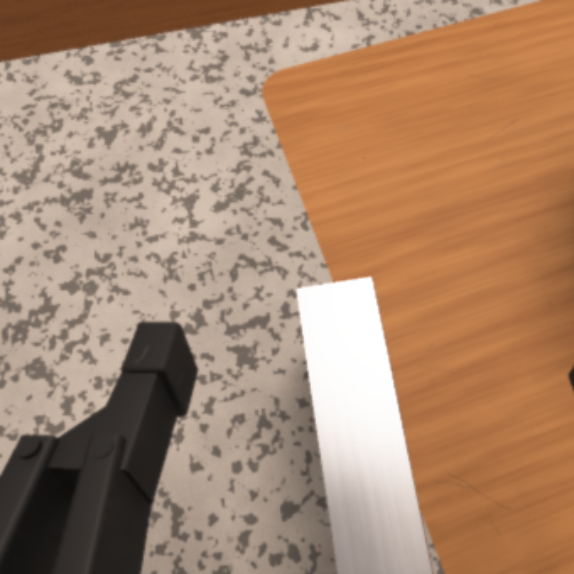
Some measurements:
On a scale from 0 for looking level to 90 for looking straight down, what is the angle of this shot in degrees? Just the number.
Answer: 67
